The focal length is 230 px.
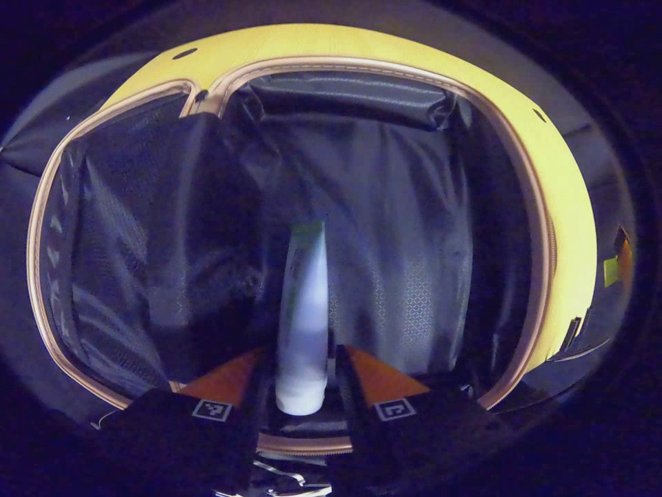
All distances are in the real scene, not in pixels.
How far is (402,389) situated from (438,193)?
0.177m

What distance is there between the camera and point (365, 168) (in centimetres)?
17.6

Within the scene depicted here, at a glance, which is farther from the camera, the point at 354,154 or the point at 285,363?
the point at 354,154

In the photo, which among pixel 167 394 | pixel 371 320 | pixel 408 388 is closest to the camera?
pixel 167 394

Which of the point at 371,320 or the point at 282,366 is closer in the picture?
the point at 282,366

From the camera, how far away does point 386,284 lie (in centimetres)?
16.6

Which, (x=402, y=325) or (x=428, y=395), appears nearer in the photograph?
(x=428, y=395)

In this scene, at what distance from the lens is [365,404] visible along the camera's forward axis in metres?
0.070

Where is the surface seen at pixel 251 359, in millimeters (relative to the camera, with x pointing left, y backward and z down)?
(45, -108, 74)

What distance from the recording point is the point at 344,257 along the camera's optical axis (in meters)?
0.163

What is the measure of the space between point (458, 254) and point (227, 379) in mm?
204

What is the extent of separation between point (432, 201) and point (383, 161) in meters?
0.058

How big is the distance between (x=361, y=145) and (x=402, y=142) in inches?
1.72

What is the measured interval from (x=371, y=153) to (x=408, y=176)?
4.0cm

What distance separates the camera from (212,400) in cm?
6.2

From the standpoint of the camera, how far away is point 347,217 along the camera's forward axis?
16.9 cm

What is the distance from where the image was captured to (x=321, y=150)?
172mm

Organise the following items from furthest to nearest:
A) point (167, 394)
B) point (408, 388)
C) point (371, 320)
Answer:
1. point (371, 320)
2. point (408, 388)
3. point (167, 394)

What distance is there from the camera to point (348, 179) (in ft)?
0.565

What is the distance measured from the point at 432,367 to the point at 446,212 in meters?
0.162

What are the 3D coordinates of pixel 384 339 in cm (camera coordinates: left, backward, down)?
(-4.4, -15.9, 8.1)

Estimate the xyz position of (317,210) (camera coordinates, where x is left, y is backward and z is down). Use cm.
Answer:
(1.0, -16.5, -3.2)

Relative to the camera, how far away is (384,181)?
17.7cm
